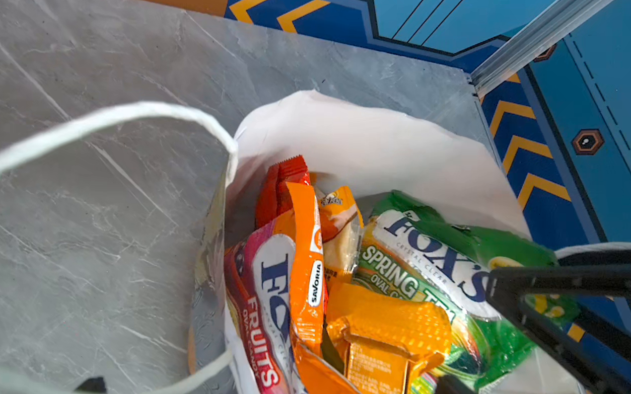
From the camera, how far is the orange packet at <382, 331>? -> 208 mm
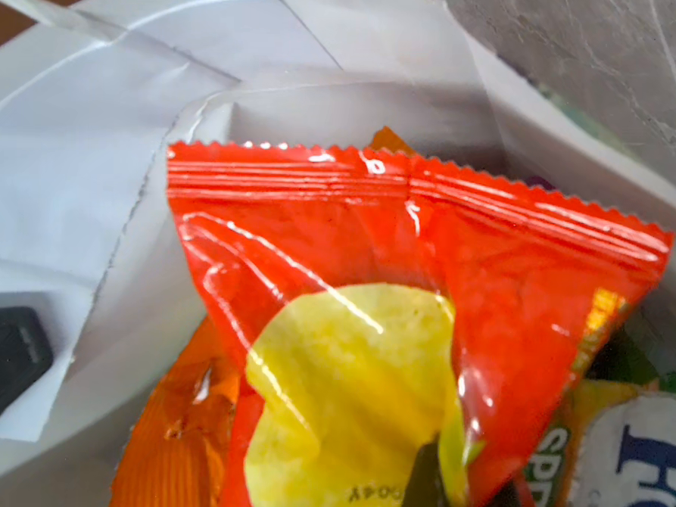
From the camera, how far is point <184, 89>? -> 126 mm
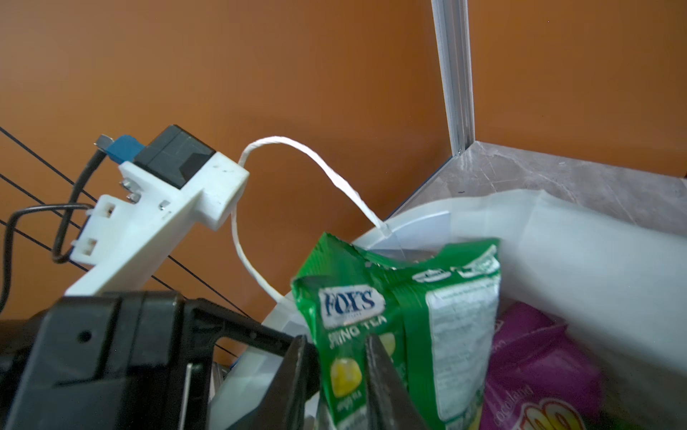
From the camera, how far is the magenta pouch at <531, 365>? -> 173 mm
